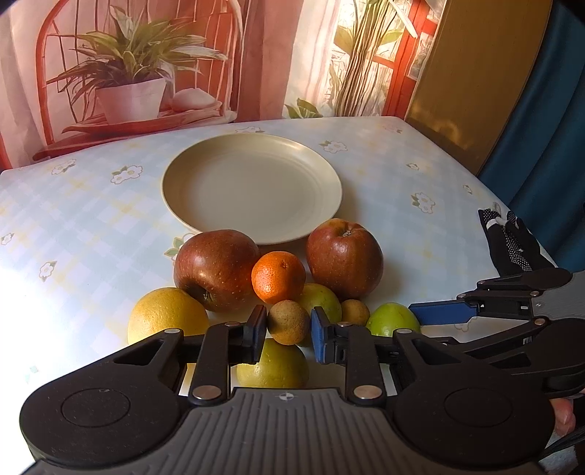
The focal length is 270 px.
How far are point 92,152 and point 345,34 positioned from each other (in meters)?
0.511

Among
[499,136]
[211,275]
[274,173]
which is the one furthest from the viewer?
[499,136]

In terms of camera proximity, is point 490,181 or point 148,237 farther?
point 490,181

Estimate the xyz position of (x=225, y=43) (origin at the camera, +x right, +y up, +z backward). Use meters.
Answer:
(-0.106, 0.348, -0.365)

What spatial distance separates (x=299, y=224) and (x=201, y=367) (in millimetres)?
195

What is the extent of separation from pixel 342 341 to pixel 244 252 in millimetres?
91

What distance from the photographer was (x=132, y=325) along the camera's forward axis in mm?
138

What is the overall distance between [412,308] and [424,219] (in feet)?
0.473

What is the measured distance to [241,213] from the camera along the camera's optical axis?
0.259m

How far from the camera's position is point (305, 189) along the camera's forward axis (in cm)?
29.4

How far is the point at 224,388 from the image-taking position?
0.062 m

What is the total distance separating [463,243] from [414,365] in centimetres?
28.7

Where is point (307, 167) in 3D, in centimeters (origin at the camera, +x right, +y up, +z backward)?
(2.4, 9.3, -31.2)

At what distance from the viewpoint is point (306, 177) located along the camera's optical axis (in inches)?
12.11

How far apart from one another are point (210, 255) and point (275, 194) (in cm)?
13.8

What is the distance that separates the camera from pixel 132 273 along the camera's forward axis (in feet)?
0.667

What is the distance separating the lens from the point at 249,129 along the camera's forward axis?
0.380 meters

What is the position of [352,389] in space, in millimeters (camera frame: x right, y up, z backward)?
(17, -36, -61)

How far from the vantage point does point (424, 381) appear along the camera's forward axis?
5.9 cm

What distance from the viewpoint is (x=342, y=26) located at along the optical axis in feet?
1.332

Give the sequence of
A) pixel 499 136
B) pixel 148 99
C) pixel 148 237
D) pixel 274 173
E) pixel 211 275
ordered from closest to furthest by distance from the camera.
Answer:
pixel 211 275, pixel 148 237, pixel 274 173, pixel 148 99, pixel 499 136

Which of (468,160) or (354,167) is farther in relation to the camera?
(468,160)

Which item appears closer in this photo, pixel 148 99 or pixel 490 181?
pixel 148 99
